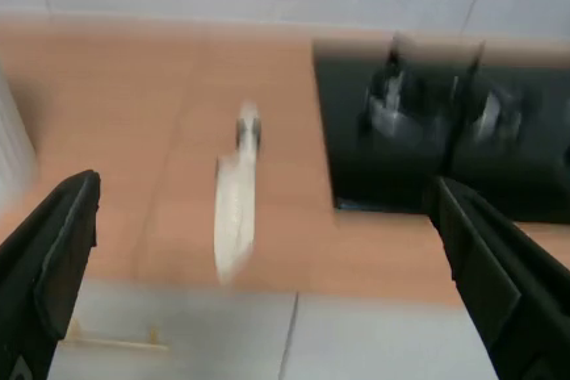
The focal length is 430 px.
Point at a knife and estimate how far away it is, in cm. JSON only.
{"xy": [235, 204], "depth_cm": 45.4}
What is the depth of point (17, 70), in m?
0.655
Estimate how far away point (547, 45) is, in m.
0.817
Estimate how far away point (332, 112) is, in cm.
60.7
